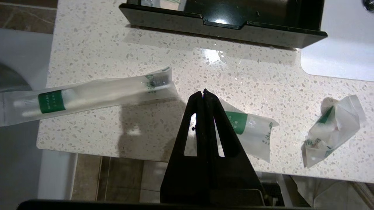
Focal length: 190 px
[INFO] the long toothbrush packet at column 88, row 97 ↔ the crumpled packet at column 333, row 128 distance (cm): 28.8
[INFO] the crumpled packet at column 333, row 128 est. width (cm): 4.1
[INFO] length estimate for the crumpled packet at column 333, row 128 (cm): 8.7
[INFO] camera depth of the small packet at column 251, row 128 (cm): 19.4
